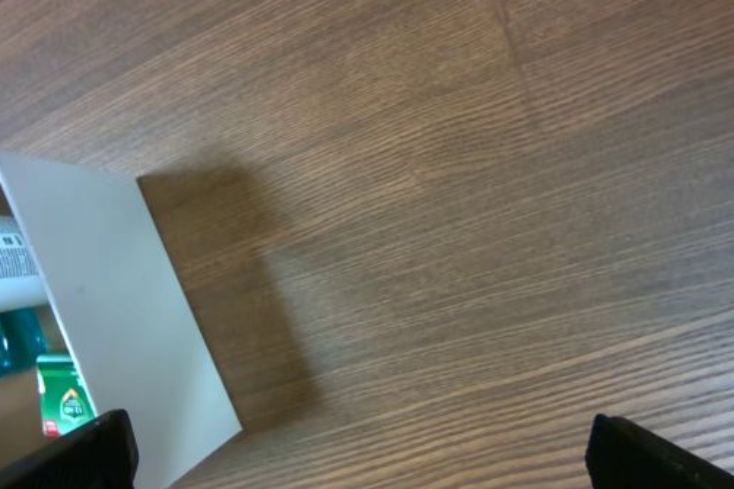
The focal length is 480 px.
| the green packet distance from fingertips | 29.4 centimeters |
